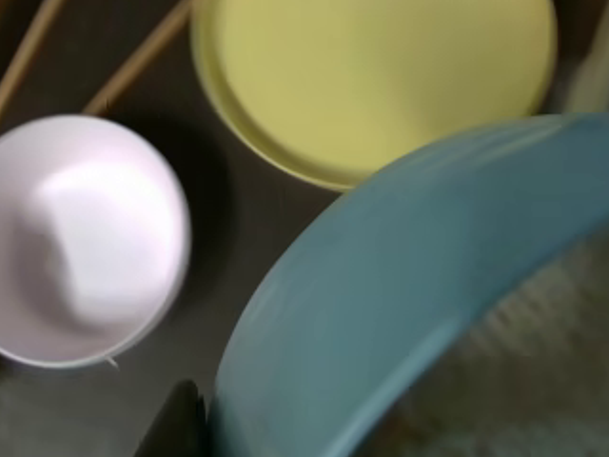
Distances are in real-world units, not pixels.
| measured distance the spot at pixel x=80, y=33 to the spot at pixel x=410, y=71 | 19.0 centimeters. |
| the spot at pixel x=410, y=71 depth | 34.4 centimeters. |
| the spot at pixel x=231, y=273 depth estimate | 32.5 centimeters. |
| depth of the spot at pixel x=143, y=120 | 33.9 centimeters. |
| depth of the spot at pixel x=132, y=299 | 31.8 centimeters. |
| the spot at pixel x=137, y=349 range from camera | 31.7 centimeters. |
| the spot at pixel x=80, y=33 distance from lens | 34.7 centimeters. |
